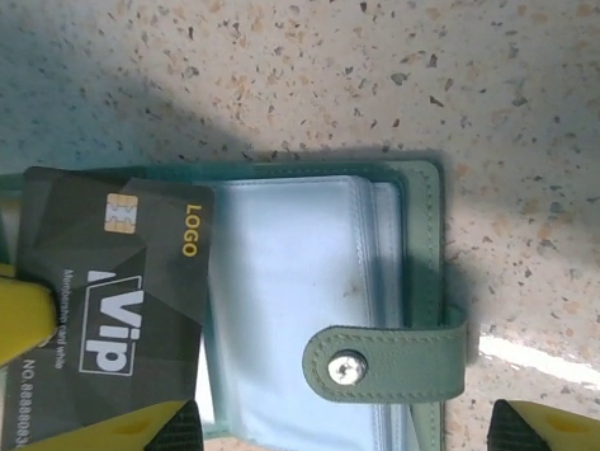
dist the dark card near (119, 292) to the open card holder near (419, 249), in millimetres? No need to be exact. 87 mm
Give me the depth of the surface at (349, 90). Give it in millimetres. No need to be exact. 140 mm
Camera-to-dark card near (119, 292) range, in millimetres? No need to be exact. 147 mm
